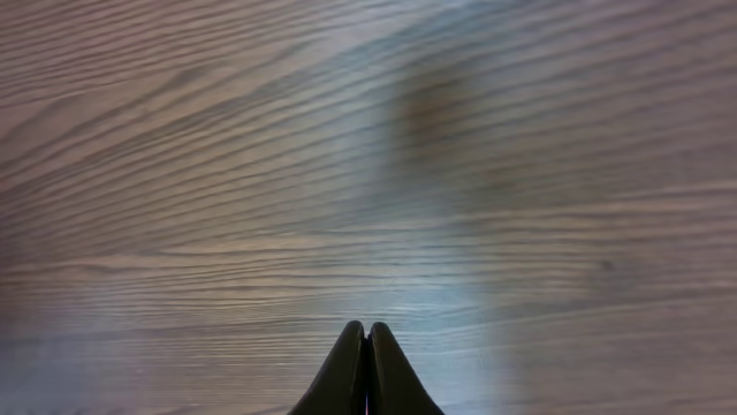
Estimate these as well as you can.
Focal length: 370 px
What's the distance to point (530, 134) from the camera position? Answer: 218 millimeters
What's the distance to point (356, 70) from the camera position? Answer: 219 millimeters
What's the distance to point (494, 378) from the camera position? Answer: 286 millimeters
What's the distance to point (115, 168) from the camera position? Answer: 267 millimeters
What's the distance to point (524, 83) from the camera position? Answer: 208 millimeters
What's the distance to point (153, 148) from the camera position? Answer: 257 millimeters
